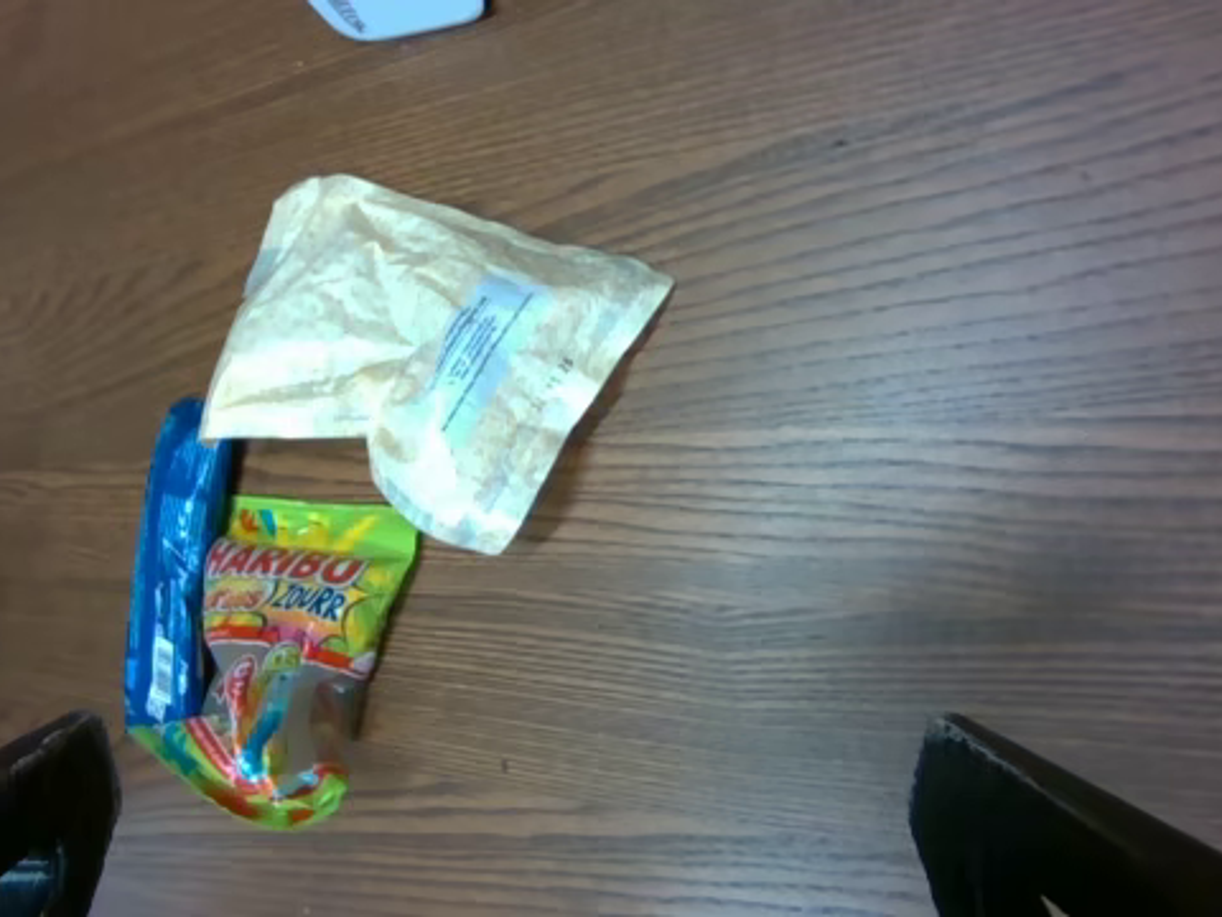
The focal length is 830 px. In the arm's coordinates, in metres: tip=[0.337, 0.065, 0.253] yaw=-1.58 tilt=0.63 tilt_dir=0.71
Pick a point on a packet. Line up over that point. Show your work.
Packet: pixel (434, 332)
Going straight down, the gripper lands at: (796, 561)
Error right in the image ≈ -0.147 m
Error up in the image ≈ 0.097 m
Image right, in the arm's axes = (cos(yaw), sin(yaw)) = (cos(-1.58), sin(-1.58)) = (-0.009, -1.000)
Image up, in the arm's axes = (-sin(yaw), cos(yaw)) = (1.000, -0.009)
Move = error right × image right + error up × image up = -0.147 × (-0.009, -1.000) + 0.097 × (1.000, -0.009) = (0.098, 0.146) m
Goal = tip + move = (0.337, 0.065) + (0.098, 0.146) = (0.435, 0.211) m
Length of the move = √(0.098² + 0.146²) = 0.176 m
Lined up before moving (within 0.02 m)? 0.176 ≥ 0.02, so no
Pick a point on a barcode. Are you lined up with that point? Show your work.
Barcode: pixel (164, 645)
Going straight down, the gripper lands at: (796, 561)
Error right in the image ≈ -0.333 m
Error up in the image ≈ -0.062 m
Image right, in the arm's axes = (cos(yaw), sin(yaw)) = (cos(-1.58), sin(-1.58)) = (-0.009, -1.000)
Image up, in the arm's axes = (-sin(yaw), cos(yaw)) = (1.000, -0.009)
Move = error right × image right + error up × image up = -0.333 × (-0.009, -1.000) + (-0.062) × (1.000, -0.009) = (-0.059, 0.334) m
Goal = tip + move = (0.337, 0.065) + (-0.059, 0.334) = (0.278, 0.399) m
Length of the move = √((-0.059)² + 0.334²) = 0.339 m
Lined up (within 0.02 m)? 0.339 ≥ 0.02, so no
